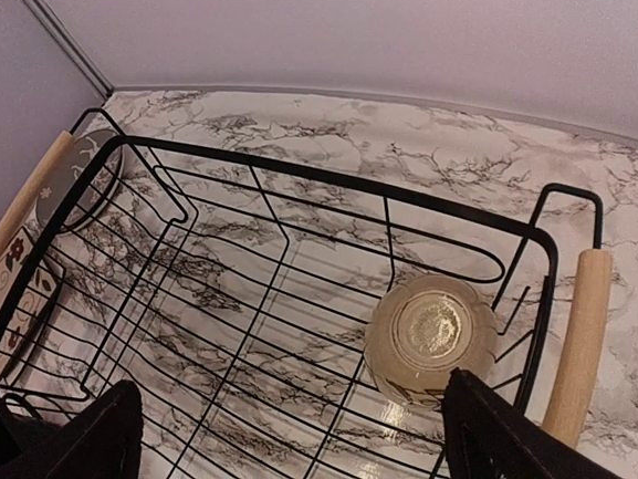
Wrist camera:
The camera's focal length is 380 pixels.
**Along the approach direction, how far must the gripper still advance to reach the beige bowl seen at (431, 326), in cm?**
12.5 centimetres

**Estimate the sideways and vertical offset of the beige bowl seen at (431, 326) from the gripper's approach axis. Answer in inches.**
4.0 inches to the right, 3.7 inches down

